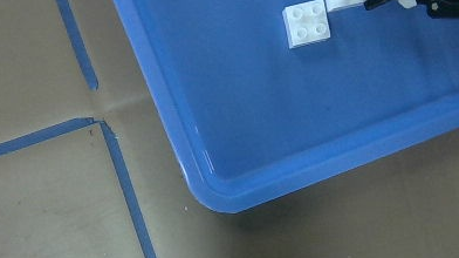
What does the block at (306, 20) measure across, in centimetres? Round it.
4 centimetres
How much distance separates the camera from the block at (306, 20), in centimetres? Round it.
45 centimetres
